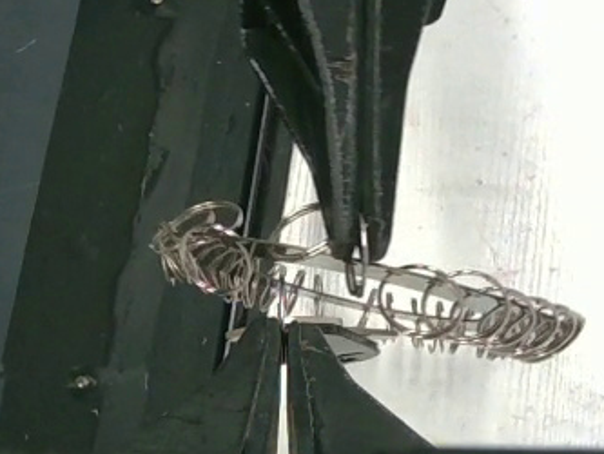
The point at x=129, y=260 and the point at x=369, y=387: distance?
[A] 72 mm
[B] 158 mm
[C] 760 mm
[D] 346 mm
B
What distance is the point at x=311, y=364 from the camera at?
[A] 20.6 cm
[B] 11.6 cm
B
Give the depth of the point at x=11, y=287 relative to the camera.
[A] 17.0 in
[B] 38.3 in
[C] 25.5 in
A
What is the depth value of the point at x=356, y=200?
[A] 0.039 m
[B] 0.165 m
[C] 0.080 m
B
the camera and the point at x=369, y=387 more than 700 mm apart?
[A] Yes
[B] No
B
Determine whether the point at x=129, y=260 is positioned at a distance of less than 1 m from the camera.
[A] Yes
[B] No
A
